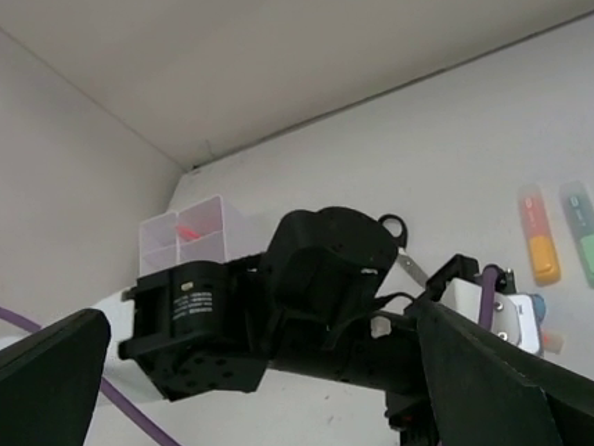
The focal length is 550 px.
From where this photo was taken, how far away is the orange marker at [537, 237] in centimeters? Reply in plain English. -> The orange marker at [537, 237] sits about 54.4 cm away.
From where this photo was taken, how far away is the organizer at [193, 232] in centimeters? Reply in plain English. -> The organizer at [193, 232] sits about 80.4 cm away.
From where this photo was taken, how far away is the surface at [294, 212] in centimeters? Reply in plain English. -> The surface at [294, 212] sits about 33.3 cm away.
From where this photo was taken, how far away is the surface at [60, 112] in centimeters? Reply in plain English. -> The surface at [60, 112] sits about 105.3 cm away.
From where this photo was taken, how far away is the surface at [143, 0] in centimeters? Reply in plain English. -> The surface at [143, 0] sits about 87.1 cm away.
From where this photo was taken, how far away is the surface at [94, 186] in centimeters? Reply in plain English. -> The surface at [94, 186] sits about 107.3 cm away.
